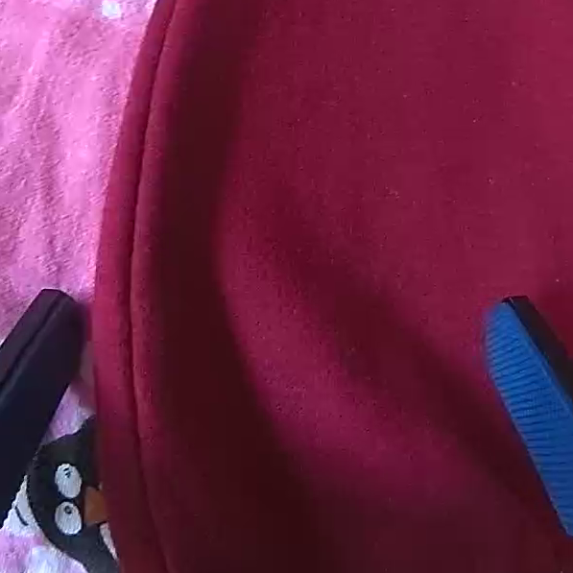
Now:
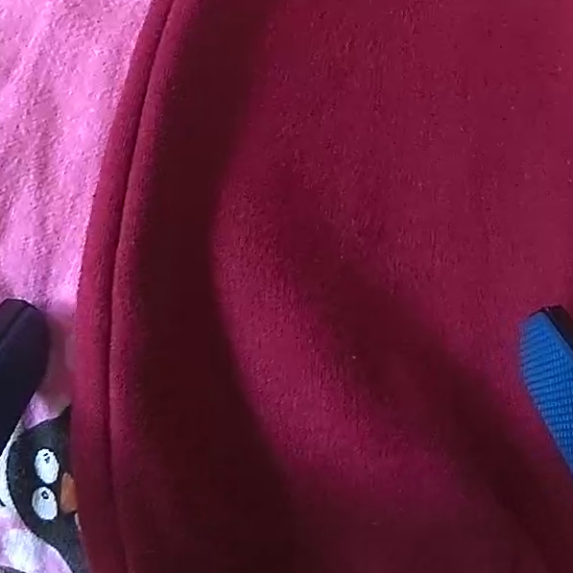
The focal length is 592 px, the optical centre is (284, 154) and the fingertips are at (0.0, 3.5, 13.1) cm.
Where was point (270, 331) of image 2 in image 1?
[274, 330]
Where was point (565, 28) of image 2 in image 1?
[517, 48]
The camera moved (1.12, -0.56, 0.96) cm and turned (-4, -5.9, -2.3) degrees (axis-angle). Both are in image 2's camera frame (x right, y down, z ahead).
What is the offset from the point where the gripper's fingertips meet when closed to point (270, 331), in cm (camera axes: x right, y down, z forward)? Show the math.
Same point in image 1: (274, 330)
Lens distortion: small
Without the rotation = (274, 330) rotated by (4, 5.9, 2.3) degrees = (329, 287)
Disparity in x = 329 − 270 = 59 px
Pixels from centre = 329 − 284 = 45 px
Depth = (focal length × move right − pixels from centre × move ahead) ÷ disparity = (592 × 1.12 − 45 × 0.96) ÷ 59 = (663.04 − 43.2) ÷ 59 = 619.84 ÷ 59 = 10.5 cm
Right of the camera = (x − centre x) × depth ÷ focal length = (270 − 284) × 10.5 ÷ 592 = -0.2 cm
Down from the camera = (y − centre y) × depth ÷ focal length = (331 − 154) × 10.5 ÷ 592 = 3.1 cm
Offset = (right, down, depth) − fingertips = (-0.2, 3.1, 10.5) − (0.0, 3.5, 13.1) = (-0.2, -0.4, -2.6) cm
Between the fingers? yes
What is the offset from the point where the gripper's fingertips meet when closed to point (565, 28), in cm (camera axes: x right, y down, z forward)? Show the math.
Same point in image 1: (517, 48)
Lens distortion: too large to triangulate
Depth by eye ≈ 14.8 cm
Right of the camera ≈ 7.8 cm
Down from the camera ≈ -3.5 cm
Offset = (right, down, depth) − fingertips = (7.8, -3.5, 14.8) − (0.0, 3.5, 13.1) = (7.8, -7.0, 1.7) cm
Between the fingers? no
